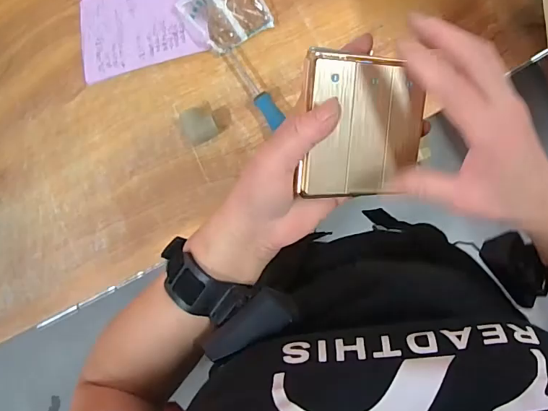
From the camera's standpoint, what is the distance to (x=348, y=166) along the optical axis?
26.9 centimetres

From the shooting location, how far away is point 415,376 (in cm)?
21.7

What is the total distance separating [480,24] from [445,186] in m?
0.40

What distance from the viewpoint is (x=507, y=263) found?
0.30 metres

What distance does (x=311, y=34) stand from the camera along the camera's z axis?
538 mm

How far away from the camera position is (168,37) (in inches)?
21.84

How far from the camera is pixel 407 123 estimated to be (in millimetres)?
271

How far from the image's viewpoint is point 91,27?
561mm

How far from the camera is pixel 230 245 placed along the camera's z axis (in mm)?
299

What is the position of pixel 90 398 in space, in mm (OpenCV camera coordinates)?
(-140, 148, 292)

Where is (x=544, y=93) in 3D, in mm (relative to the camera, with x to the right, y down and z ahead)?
(844, -333, 1176)

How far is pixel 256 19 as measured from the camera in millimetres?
532

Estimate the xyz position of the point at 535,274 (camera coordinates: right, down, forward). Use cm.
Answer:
(19.1, 5.8, 28.8)
